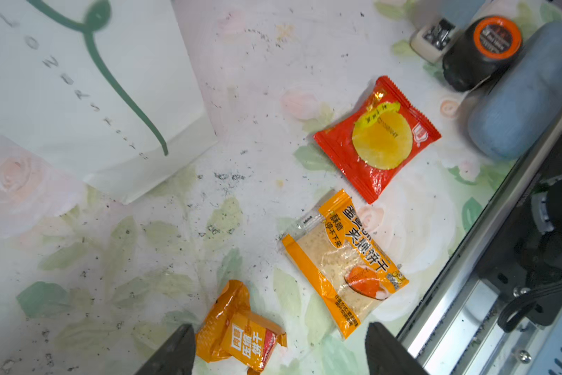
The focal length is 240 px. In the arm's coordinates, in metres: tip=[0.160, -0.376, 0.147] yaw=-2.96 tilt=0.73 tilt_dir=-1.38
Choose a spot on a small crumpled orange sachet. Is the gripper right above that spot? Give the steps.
Small crumpled orange sachet: at (240, 335)
Spot straight below the gripper: (280, 302)
Gap right in the image ≈ -0.035 m
Gap up in the image ≈ -0.022 m
Image right, in the arm's axes = (cos(yaw), sin(yaw)) = (cos(-2.96), sin(-2.96)) = (-0.984, -0.181)
Image up, in the arm's axes = (-sin(yaw), cos(yaw)) = (0.181, -0.984)
Move = gap right × image right + gap up × image up = -0.035 × (-0.984, -0.181) + (-0.022) × (0.181, -0.984) = (0.030, 0.028) m
Target = tip + move = (0.160, -0.376) + (0.030, 0.028) = (0.190, -0.348) m
Distance to move = √(0.030² + 0.028²) = 0.041 m
Lined up (within 0.02 m)? 0.041 ≥ 0.02, so no
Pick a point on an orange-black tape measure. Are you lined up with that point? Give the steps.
Orange-black tape measure: at (482, 48)
Spot straight below the gripper: (280, 302)
Gap right in the image ≈ 0.203 m
Gap up in the image ≈ 0.226 m
Image right, in the arm's axes = (cos(yaw), sin(yaw)) = (cos(-2.96), sin(-2.96)) = (-0.984, -0.181)
Image up, in the arm's axes = (-sin(yaw), cos(yaw)) = (0.181, -0.984)
Move = gap right × image right + gap up × image up = 0.203 × (-0.984, -0.181) + 0.226 × (0.181, -0.984) = (-0.159, -0.259) m
Target = tip + move = (0.160, -0.376) + (-0.159, -0.259) = (0.001, -0.635) m
Distance to move = √((-0.159)² + (-0.259)²) = 0.304 m
Lined up (within 0.02 m)? 0.304 ≥ 0.02, so no
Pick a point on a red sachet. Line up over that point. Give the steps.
Red sachet: at (378, 141)
Spot straight below the gripper: (280, 302)
Gap right in the image ≈ 0.097 m
Gap up in the image ≈ 0.141 m
Image right, in the arm's axes = (cos(yaw), sin(yaw)) = (cos(-2.96), sin(-2.96)) = (-0.984, -0.181)
Image up, in the arm's axes = (-sin(yaw), cos(yaw)) = (0.181, -0.984)
Move = gap right × image right + gap up × image up = 0.097 × (-0.984, -0.181) + 0.141 × (0.181, -0.984) = (-0.070, -0.156) m
Target = tip + move = (0.160, -0.376) + (-0.070, -0.156) = (0.090, -0.532) m
Distance to move = √((-0.070)² + (-0.156)²) = 0.171 m
Lined up to begin with (within 0.02 m)? 0.171 ≥ 0.02, so no
